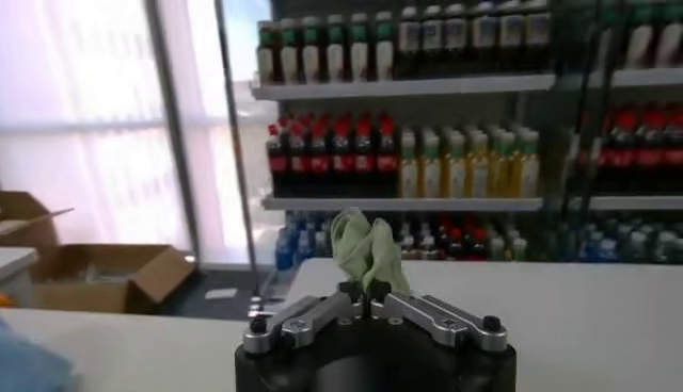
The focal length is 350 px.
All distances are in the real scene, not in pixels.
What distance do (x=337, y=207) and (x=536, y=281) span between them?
705 millimetres

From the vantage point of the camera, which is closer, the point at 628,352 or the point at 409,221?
the point at 628,352

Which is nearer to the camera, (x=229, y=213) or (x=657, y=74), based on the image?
(x=657, y=74)

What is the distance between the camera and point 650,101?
125.4cm

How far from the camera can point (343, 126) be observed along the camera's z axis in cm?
115.5

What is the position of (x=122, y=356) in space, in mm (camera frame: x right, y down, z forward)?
(-274, 193, 435)

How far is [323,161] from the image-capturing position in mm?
1140

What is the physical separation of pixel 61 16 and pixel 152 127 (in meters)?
0.69

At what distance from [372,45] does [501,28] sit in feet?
1.21

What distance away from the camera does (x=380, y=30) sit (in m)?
1.04

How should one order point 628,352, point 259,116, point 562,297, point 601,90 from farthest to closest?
point 259,116 > point 601,90 > point 562,297 > point 628,352

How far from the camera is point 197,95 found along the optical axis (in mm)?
1788

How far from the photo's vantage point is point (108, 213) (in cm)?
207.5

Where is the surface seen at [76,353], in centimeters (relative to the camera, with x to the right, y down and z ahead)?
(-33.8, 19.3, 44.4)

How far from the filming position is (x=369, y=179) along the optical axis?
115.3cm

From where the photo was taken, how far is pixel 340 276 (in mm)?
590

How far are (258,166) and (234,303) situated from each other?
715mm

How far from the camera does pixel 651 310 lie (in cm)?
47.4

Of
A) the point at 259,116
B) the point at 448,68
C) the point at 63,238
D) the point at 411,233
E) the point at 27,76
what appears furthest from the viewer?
the point at 63,238

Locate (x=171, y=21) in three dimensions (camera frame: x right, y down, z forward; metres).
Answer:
(-0.832, -0.879, 1.704)

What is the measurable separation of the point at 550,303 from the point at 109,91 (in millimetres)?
2173

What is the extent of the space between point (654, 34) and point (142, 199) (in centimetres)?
232.0

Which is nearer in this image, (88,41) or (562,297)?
(562,297)
